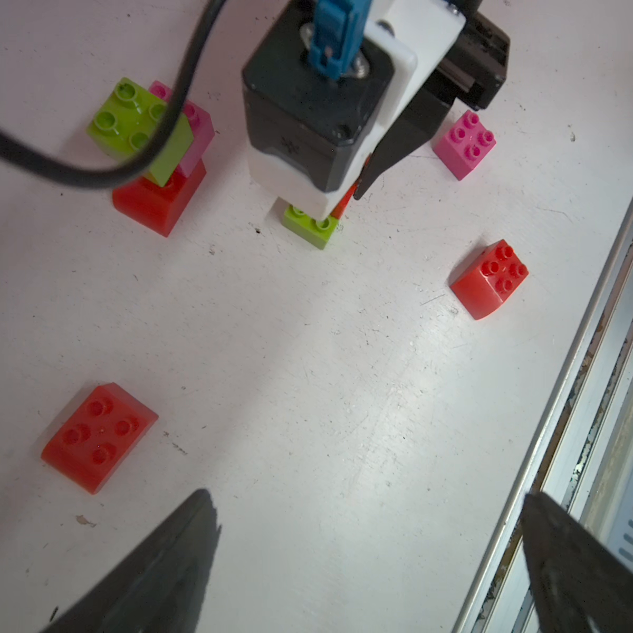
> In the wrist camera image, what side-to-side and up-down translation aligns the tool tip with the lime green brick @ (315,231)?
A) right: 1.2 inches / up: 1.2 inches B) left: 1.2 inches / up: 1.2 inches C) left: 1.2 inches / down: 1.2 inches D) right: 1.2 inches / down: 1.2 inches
B)
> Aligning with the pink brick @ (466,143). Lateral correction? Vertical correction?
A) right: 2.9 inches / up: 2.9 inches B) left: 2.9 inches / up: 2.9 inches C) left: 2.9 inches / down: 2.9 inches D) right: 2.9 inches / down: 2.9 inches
A)
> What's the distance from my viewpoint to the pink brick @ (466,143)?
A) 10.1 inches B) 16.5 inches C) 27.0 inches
A)
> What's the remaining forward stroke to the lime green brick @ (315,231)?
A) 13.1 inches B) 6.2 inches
B)
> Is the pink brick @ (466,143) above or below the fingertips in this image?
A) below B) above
B)
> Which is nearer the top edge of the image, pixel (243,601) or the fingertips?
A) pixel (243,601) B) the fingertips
B)
